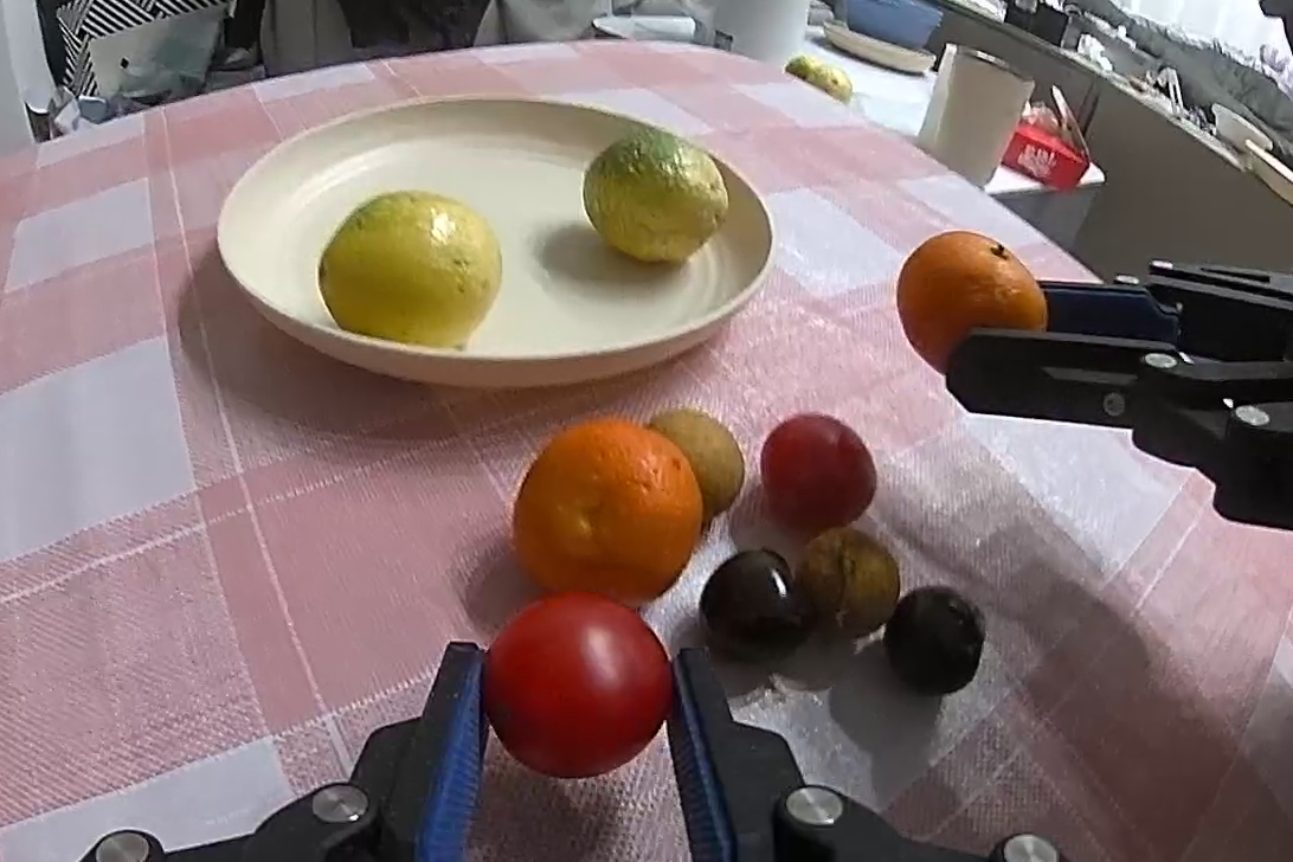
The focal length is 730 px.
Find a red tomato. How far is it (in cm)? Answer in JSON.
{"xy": [580, 688], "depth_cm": 10.7}
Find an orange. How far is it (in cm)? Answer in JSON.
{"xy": [606, 518], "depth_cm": 14.5}
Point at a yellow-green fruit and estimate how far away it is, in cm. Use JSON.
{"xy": [416, 267], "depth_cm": 17.8}
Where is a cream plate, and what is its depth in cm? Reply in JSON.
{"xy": [573, 314], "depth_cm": 23.4}
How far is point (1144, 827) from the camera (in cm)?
13.0
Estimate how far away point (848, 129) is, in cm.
41.8
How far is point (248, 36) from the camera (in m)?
1.209
